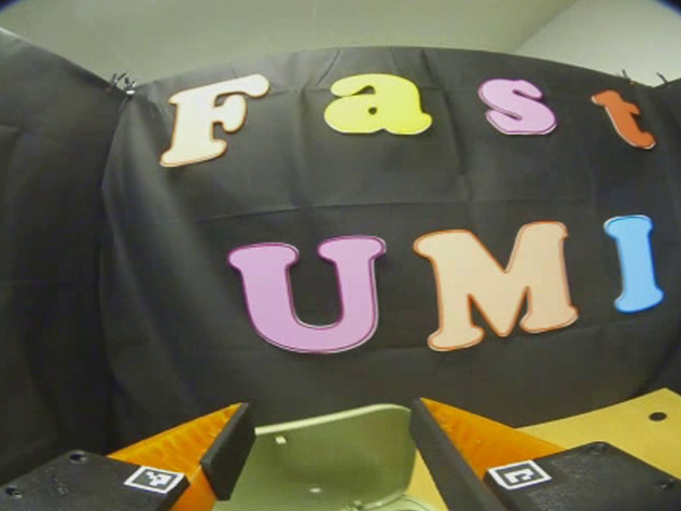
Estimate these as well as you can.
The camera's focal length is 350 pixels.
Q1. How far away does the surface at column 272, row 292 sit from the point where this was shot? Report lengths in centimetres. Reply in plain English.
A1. I'd estimate 72.5 cm.

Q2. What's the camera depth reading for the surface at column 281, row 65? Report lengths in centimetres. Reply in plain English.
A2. The camera is 82.8 cm from the surface at column 281, row 65.

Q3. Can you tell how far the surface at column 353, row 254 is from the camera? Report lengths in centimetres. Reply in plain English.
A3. Somewhere near 71.7 cm.

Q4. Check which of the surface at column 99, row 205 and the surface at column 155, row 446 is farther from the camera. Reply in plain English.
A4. The surface at column 99, row 205 is further away.

